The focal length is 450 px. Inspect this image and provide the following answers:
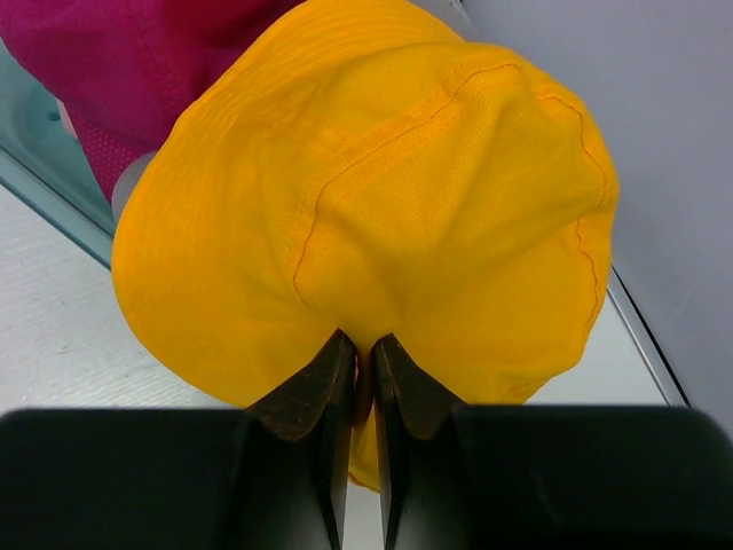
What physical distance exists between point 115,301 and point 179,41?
175 mm

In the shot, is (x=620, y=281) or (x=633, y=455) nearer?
(x=633, y=455)

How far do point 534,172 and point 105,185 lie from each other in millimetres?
265

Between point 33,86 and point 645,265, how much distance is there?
55.4 cm

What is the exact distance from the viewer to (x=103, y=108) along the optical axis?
228 mm

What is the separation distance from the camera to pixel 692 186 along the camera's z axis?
0.392 m

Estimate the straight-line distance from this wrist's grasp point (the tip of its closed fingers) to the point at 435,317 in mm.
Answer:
29

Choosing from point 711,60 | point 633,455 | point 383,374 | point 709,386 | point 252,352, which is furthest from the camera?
point 709,386

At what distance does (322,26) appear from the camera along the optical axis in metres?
0.192

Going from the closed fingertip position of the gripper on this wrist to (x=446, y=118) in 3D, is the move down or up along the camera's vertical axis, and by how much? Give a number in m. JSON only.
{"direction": "up", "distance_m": 0.068}

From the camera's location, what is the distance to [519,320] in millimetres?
169

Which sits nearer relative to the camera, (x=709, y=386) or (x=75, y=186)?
(x=75, y=186)

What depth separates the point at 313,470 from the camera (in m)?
0.064

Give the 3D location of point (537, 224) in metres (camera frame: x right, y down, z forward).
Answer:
(0.063, -0.018, 0.164)

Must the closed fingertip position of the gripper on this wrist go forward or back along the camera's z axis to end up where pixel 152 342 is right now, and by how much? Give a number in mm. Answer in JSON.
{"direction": "forward", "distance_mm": 23}

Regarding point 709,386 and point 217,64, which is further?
point 709,386

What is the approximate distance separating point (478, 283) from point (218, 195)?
0.334 feet

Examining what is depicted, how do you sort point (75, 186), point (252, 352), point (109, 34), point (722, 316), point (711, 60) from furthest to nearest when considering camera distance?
point (722, 316) > point (711, 60) > point (75, 186) > point (109, 34) > point (252, 352)

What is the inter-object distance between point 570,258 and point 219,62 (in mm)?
195

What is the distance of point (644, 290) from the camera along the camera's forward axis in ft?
1.544

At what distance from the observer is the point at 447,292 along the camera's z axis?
156mm

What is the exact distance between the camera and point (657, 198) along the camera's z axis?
42.2cm

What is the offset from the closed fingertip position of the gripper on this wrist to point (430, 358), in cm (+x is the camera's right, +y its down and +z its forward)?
(2.6, 1.1, 0.9)

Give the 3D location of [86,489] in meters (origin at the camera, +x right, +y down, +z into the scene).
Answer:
(-0.019, 0.015, 0.030)

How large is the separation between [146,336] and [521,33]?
483 millimetres

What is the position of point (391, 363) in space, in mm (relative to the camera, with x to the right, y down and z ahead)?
(6, 21, 106)

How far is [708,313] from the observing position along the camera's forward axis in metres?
0.423
